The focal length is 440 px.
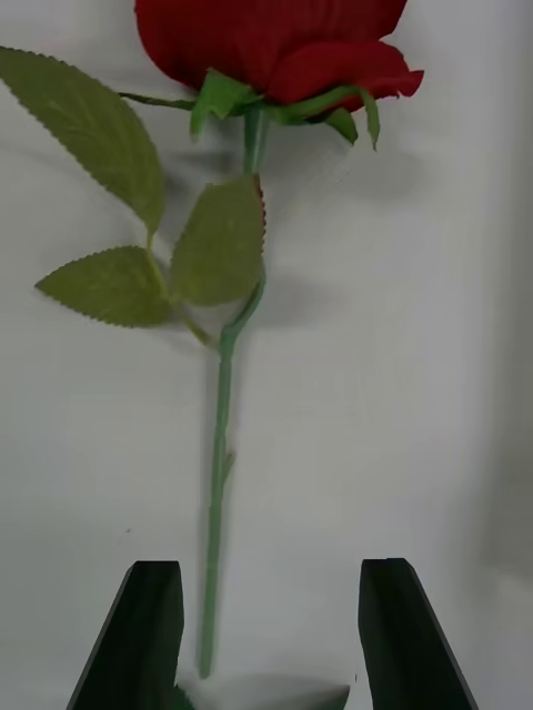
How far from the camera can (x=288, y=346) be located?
0.584 feet

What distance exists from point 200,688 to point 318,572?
0.283 feet

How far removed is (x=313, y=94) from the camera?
126 mm

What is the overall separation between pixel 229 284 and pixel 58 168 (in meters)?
0.085

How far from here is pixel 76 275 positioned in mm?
173

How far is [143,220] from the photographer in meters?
0.160

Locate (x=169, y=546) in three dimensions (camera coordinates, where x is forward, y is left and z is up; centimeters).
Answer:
(19.7, 4.1, -8.6)

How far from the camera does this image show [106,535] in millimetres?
197

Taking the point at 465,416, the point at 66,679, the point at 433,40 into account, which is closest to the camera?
the point at 433,40

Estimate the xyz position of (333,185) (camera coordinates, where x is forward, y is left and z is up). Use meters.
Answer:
(0.165, -0.028, 0.065)

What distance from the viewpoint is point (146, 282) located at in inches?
6.74

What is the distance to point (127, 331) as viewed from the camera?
17.8 cm

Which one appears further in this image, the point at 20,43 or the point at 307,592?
the point at 307,592

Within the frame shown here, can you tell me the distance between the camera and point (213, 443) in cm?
18.7

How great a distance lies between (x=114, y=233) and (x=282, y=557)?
0.157 meters

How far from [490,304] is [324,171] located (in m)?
0.084

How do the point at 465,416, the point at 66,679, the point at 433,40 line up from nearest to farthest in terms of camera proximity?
the point at 433,40 → the point at 465,416 → the point at 66,679

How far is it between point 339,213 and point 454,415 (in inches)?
3.78

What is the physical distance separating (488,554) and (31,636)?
0.218 meters

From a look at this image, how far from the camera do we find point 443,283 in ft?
0.563

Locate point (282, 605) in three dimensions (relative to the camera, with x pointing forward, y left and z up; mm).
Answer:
(202, -10, -116)

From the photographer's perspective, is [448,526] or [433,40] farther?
[448,526]

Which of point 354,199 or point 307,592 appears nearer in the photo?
point 354,199
